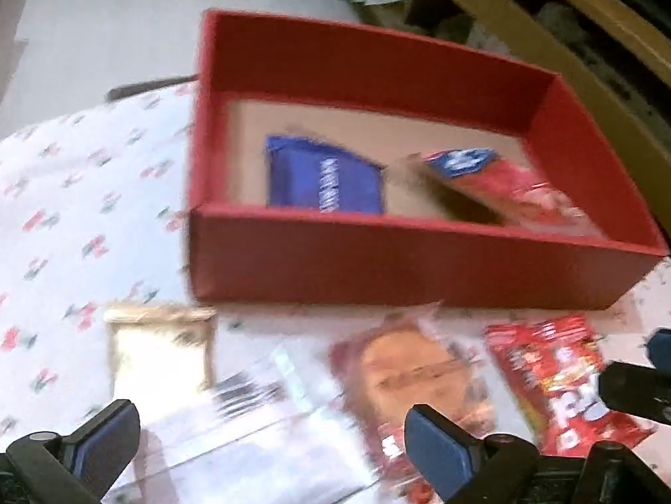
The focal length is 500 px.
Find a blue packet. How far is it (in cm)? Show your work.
Location: (321, 179)
Edge pixels: (267, 170), (382, 179)
Size in pixels = √((382 − 267)² + (179 − 170)²) = 115 px
Actual size ≈ 7.1 cm
Depth = focal length × actual size ÷ size in pixels = 500 × 7.1 ÷ 115 = 30.9 cm
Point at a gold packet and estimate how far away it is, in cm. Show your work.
Location: (160, 345)
Edge pixels: (110, 363), (213, 362)
Size in pixels = √((213 − 110)² + (363 − 362)²) = 103 px
Actual size ≈ 4.8 cm
Depth = focal length × actual size ÷ size in pixels = 500 × 4.8 ÷ 103 = 23.3 cm
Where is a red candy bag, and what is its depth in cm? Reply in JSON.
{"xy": [562, 380], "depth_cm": 23.3}
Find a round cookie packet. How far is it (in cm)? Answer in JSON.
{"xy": [415, 380], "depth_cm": 21.4}
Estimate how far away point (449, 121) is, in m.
0.369
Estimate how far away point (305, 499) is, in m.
0.170
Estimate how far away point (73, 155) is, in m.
0.287
